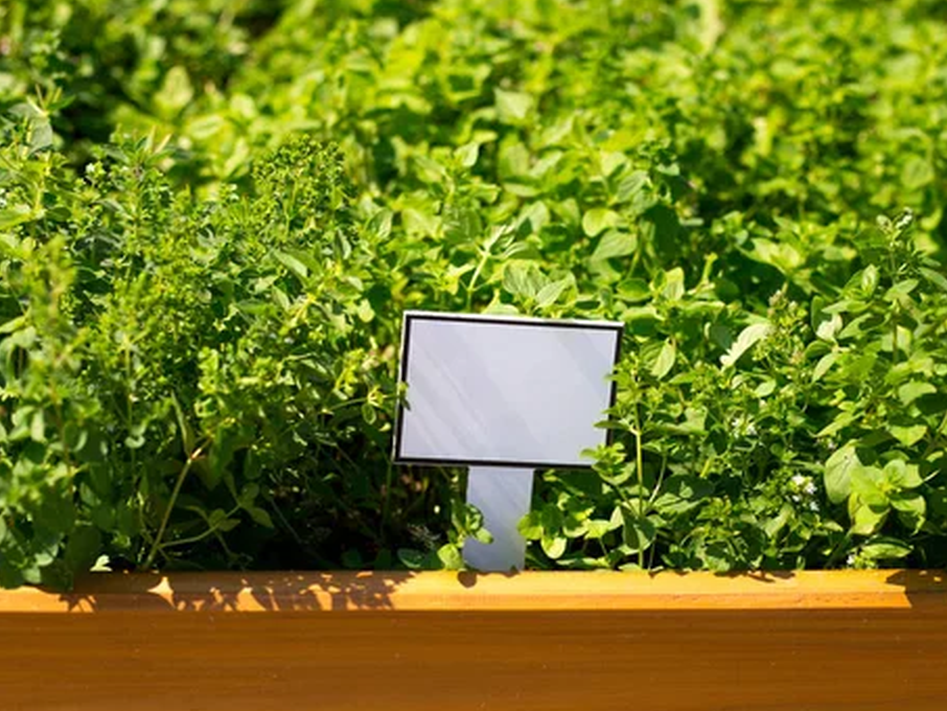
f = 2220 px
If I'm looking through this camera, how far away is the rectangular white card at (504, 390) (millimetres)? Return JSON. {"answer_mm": 1048}
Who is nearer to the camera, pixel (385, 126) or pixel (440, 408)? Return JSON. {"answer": "pixel (440, 408)"}
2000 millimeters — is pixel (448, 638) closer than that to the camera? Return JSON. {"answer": true}
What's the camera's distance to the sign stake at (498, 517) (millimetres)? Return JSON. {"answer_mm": 1059}
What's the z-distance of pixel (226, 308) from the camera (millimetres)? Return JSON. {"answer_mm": 1035}
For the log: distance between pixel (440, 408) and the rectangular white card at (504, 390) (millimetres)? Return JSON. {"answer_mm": 32}
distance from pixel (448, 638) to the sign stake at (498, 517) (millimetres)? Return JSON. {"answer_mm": 80}
